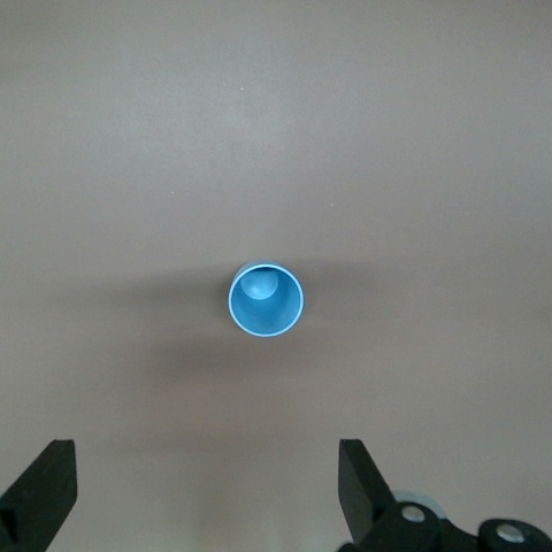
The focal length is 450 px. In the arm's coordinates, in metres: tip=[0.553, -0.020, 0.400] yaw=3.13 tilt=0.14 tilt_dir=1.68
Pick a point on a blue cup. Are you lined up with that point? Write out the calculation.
Blue cup: pixel (265, 296)
Spot straight below the gripper: (223, 257)
Error right in the image: about 0.053 m
Error up in the image: about -0.050 m
Image right, in the arm's axes = (cos(yaw), sin(yaw)) = (cos(3.13), sin(3.13)) = (-1.000, 0.012)
Image up, in the arm's axes = (-sin(yaw), cos(yaw)) = (-0.012, -1.000)
Move = error right * image right + error up * image up = 0.053 * (-1.000, 0.012) + (-0.050) * (-0.012, -1.000) = (-0.052, 0.051) m
New position = tip + move = (0.553, -0.020) + (-0.052, 0.051) = (0.501, 0.031) m
Distance to move = sqrt((-0.052)^2 + 0.051^2) = 0.073 m
Lined up (within 0.02 m)? 0.073 >= 0.02, so no
